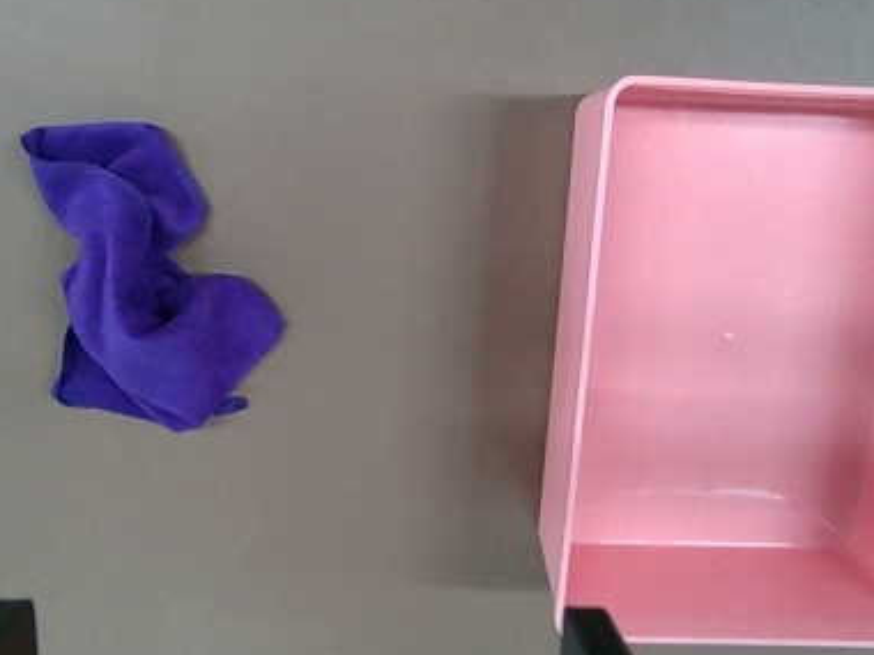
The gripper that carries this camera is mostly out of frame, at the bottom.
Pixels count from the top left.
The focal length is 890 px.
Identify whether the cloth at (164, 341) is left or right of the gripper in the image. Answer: left
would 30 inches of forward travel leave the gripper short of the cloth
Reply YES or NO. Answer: NO
